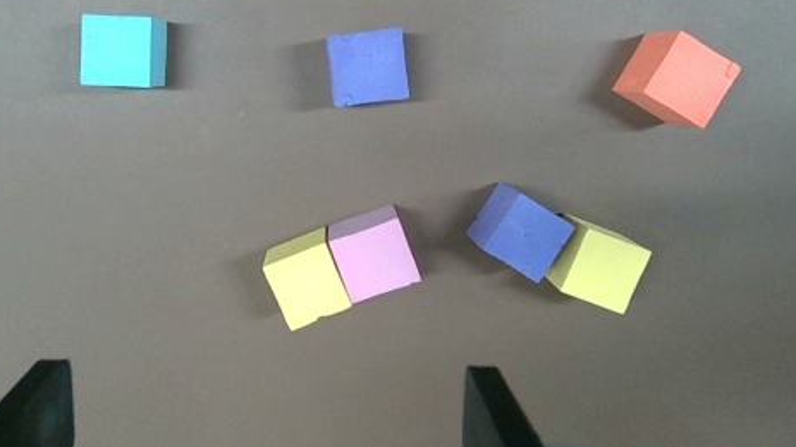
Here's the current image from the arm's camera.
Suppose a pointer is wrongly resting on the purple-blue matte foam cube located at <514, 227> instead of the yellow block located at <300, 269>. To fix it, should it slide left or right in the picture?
Left
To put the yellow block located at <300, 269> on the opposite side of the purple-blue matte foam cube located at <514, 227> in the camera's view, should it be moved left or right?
Right
